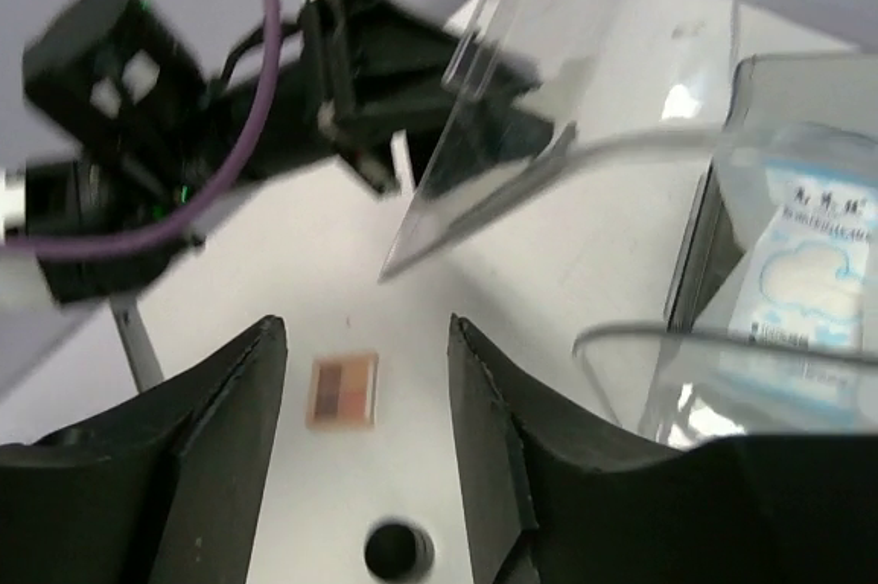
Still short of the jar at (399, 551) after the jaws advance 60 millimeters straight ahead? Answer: Nope.
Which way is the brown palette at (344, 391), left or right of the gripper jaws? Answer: Left.
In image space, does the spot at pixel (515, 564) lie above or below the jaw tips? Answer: Below.
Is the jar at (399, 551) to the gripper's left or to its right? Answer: Right.
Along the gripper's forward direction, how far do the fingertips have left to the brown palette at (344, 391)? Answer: 178 millimeters.
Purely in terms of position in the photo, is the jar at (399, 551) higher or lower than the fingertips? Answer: Lower.
